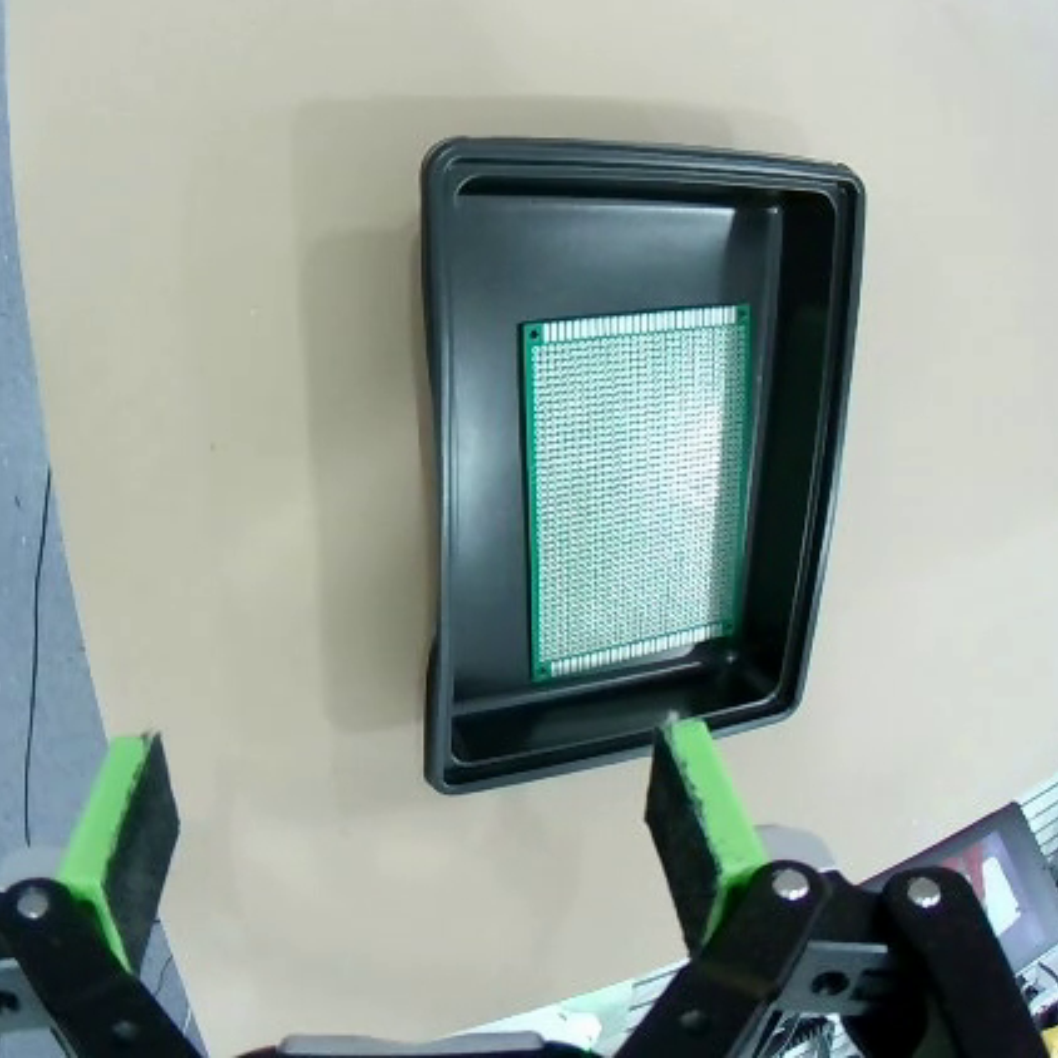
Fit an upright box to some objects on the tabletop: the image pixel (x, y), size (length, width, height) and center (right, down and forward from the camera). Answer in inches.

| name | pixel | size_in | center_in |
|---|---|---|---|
| black plastic tray | [515, 231] | [7.4, 5.5, 1.4] | [1.3, -0.7, 10.7] |

